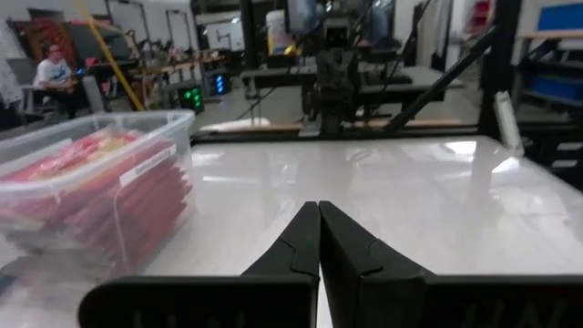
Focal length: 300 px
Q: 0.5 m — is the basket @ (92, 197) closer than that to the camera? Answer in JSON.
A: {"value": true}
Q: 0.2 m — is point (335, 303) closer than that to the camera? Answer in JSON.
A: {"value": true}
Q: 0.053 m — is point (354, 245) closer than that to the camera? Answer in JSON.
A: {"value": false}
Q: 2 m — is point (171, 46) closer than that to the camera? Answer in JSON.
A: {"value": false}
